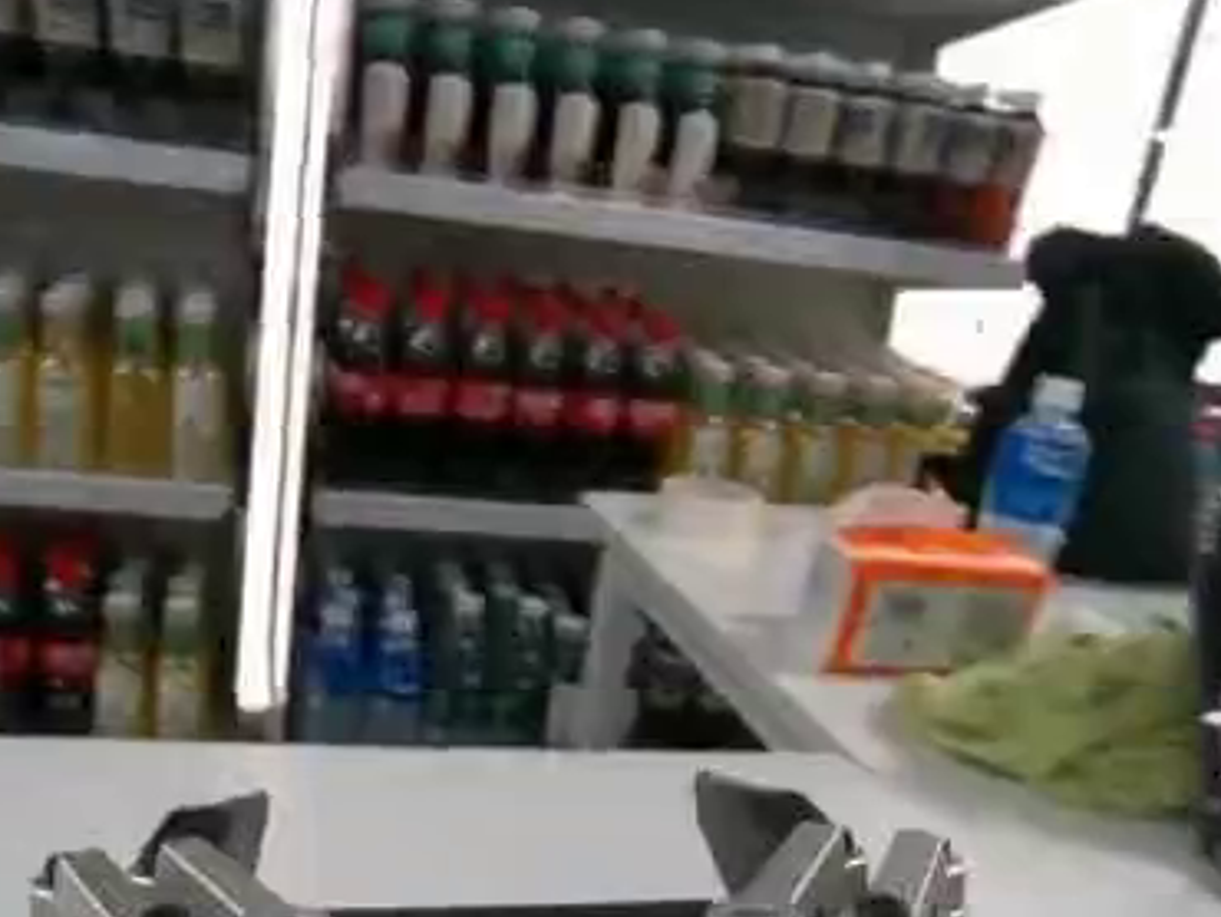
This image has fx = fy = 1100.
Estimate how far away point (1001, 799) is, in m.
0.606
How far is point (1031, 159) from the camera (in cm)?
134.5
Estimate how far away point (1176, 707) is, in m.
0.620
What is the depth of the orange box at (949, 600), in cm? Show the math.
Physical size ≈ 16.1 cm
Endpoints: (803, 600), (1041, 600)
Size in pixels = 1041 − 803 = 238 px
Depth = focal length × physical size ÷ size in pixels = 1100 × 16.1 ÷ 238 = 74.4 cm
